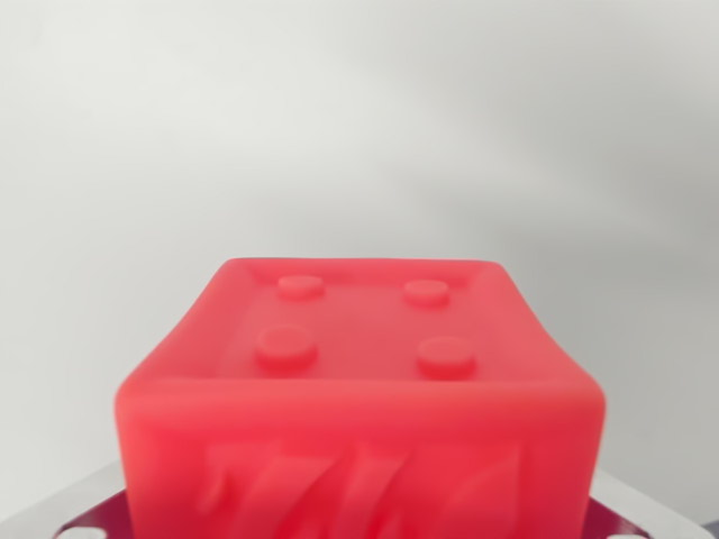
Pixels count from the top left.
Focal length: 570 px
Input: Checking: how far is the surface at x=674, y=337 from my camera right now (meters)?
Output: 0.260 m.
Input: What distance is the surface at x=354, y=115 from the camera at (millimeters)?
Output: 233 mm.
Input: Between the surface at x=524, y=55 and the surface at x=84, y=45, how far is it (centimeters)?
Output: 17.4 cm.
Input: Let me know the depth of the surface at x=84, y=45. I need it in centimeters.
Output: 22.7 cm.
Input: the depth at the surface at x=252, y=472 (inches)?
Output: 2.7 in.
